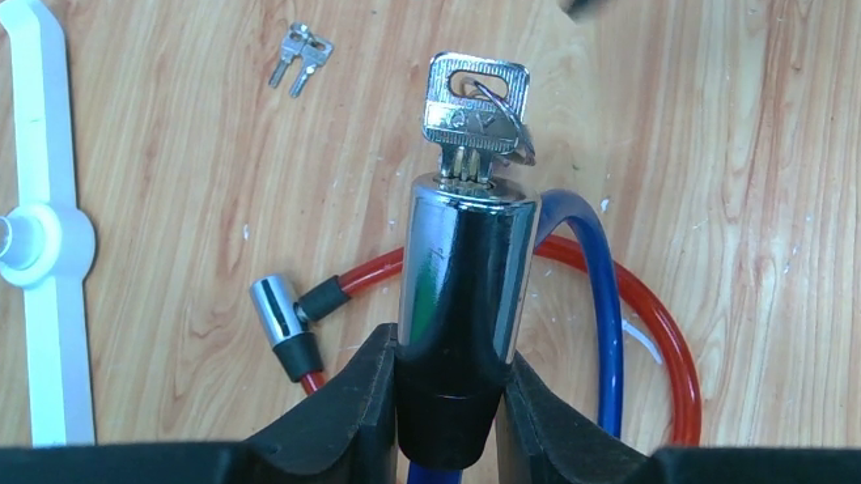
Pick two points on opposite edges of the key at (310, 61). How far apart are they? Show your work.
Actual span ≈ 4.2 cm
Endpoints: (293, 97), (322, 39)
Span in the image = √((322 − 293)² + (97 − 39)²) = 65 px
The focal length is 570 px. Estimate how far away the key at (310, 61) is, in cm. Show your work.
Distance from the camera = focal length × actual span ÷ span in the image = 570 × 4.2 ÷ 65 = 36.8 cm
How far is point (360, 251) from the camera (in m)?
0.331
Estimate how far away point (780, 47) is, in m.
0.287
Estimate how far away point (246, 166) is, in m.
0.360
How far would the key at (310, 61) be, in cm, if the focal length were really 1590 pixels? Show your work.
Distance from the camera = focal length × actual span ÷ span in the image = 1590 × 4.2 ÷ 65 = 102.7 cm
